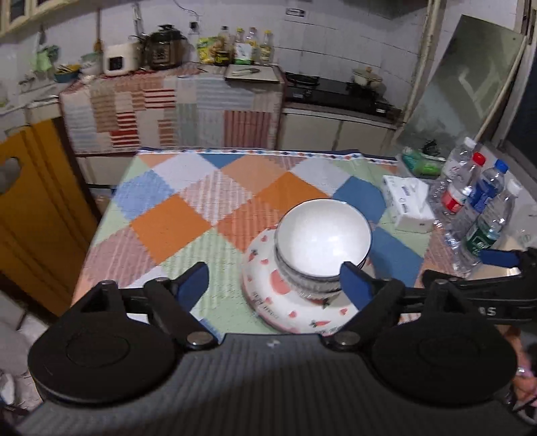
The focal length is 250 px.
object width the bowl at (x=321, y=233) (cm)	11.6
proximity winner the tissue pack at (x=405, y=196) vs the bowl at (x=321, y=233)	bowl
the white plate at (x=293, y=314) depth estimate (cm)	32.0
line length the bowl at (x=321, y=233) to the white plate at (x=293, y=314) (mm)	117
